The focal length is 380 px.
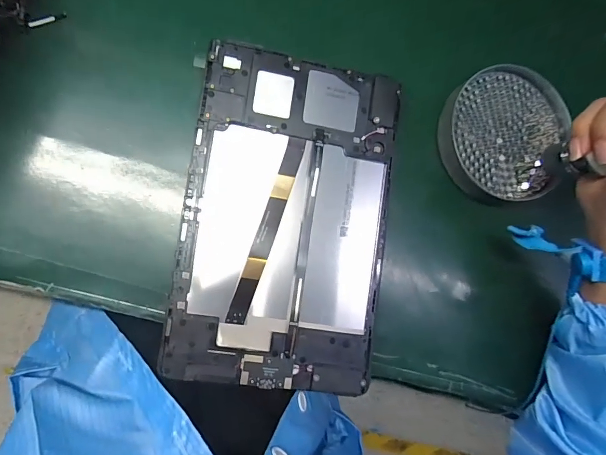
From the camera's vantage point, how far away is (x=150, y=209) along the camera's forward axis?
0.927 feet

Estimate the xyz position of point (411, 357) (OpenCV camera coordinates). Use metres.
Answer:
(0.087, 0.108, 0.324)

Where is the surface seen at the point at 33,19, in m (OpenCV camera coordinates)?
(-0.195, -0.149, 0.262)

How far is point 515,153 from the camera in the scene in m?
0.351

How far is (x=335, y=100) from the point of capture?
29.8 cm

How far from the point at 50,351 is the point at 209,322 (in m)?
0.282

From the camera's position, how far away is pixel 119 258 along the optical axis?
0.890 ft

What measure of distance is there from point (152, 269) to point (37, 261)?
80 millimetres

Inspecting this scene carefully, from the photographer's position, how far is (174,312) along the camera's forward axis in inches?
9.89

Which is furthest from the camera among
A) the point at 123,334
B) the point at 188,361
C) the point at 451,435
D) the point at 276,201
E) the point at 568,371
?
the point at 451,435

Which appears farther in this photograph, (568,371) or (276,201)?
(568,371)

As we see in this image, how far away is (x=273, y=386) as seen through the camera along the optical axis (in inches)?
10.37

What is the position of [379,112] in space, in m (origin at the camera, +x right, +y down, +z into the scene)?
(0.055, -0.086, 0.302)

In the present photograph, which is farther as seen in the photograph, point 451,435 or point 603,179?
point 451,435

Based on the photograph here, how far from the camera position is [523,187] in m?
0.347

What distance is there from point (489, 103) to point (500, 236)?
114mm

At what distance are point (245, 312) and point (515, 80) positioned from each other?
0.997 ft

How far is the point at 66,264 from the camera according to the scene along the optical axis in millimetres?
257

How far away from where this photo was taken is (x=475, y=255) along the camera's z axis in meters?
0.372

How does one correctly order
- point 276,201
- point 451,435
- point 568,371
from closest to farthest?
point 276,201 → point 568,371 → point 451,435

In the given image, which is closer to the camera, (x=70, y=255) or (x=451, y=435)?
(x=70, y=255)

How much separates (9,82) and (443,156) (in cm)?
34.1

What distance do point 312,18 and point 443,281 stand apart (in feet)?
0.841
